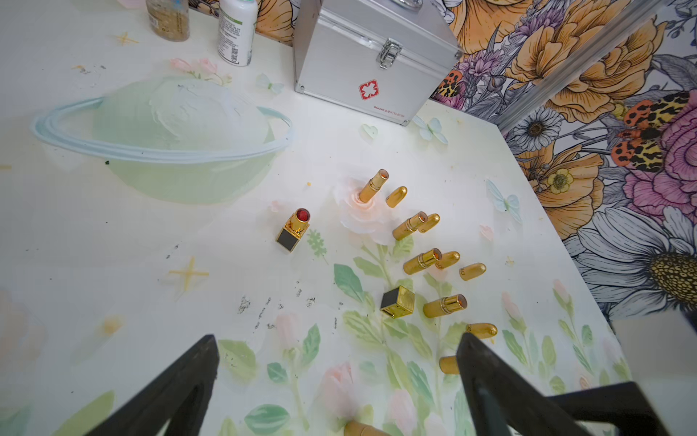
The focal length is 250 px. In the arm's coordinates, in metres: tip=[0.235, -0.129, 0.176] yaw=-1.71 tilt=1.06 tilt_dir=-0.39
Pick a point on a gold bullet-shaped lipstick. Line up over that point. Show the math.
Gold bullet-shaped lipstick: at (376, 182)
Spot straight below the gripper: (265, 359)
Offset right in the picture ≈ 0.118 m
Offset up in the picture ≈ 0.208 m
Picture right, in the arm's axes = (cos(yaw), sin(yaw)) = (cos(-1.71), sin(-1.71)) = (-0.139, -0.990)
Picture up, in the arm's axes = (-sin(yaw), cos(yaw)) = (0.990, -0.139)
Move = offset right × picture right + offset up × picture up = 0.118 × (-0.139, -0.990) + 0.208 × (0.990, -0.139) = (0.190, -0.146) m
New position = tip + move = (0.235, -0.129) + (0.190, -0.146) = (0.425, -0.275) m
Length of the move = √(0.190² + (-0.146)²) = 0.240 m
Lined up before the move (within 0.02 m)? 0.240 ≥ 0.02, so no
